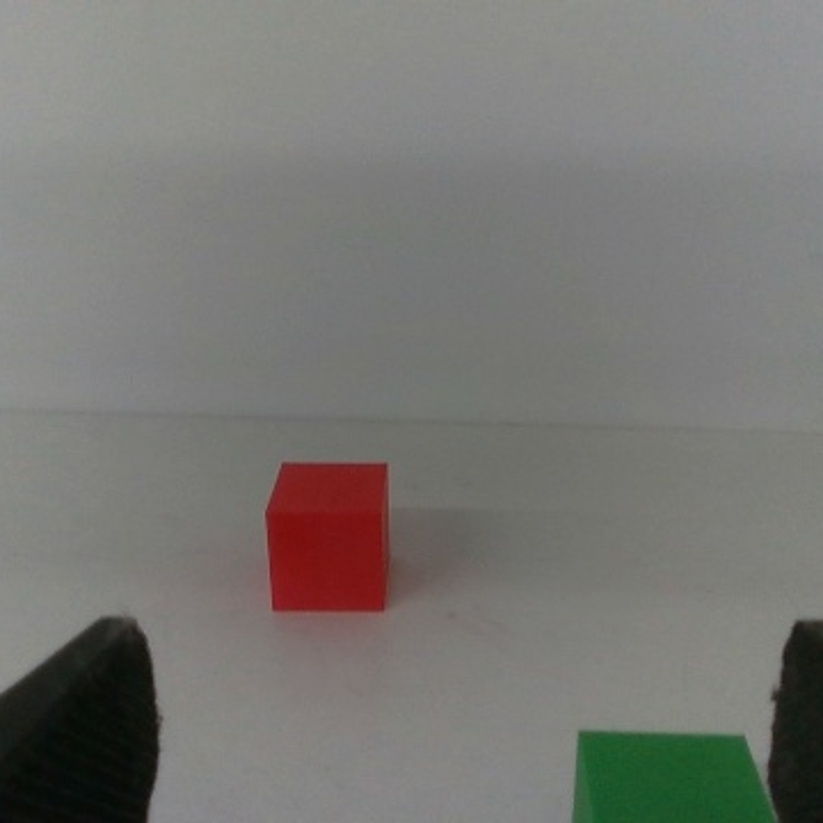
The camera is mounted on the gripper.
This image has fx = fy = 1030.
From what the wrist cam shows, up or down to be dead-on the green cube at pixel (666, 776)?
=> In this camera frame, the fingers aim at the green cube at pixel (666, 776) once they move down.
Are my finger tips less than 70 centimetres off from the red cube at pixel (328, 538)?
=> Yes
Left or right of the claw is the green cube at pixel (666, 776)?
=> In this image, the green cube at pixel (666, 776) sits on the gripper's right.
